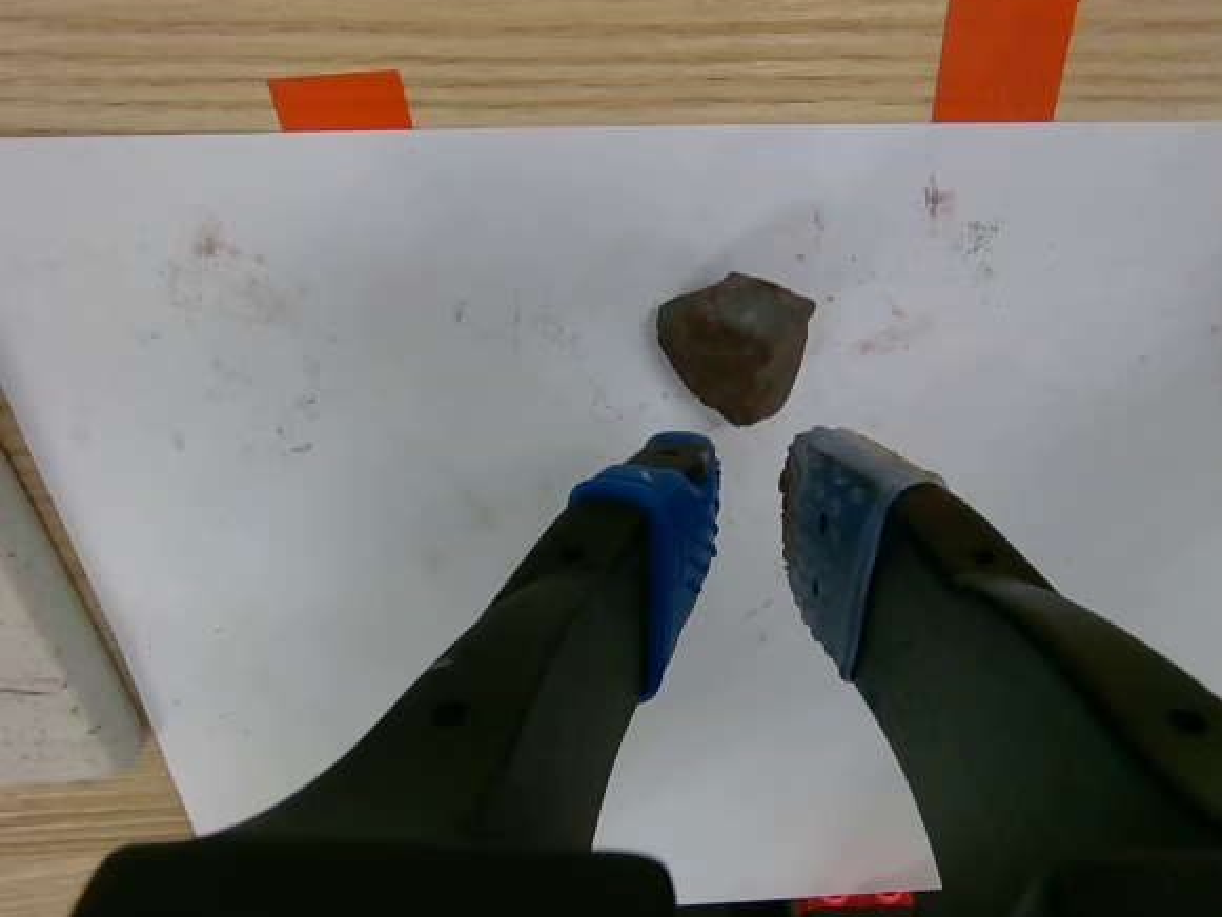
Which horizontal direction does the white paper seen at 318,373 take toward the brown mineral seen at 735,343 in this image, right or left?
right
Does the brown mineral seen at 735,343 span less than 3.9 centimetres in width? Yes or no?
yes
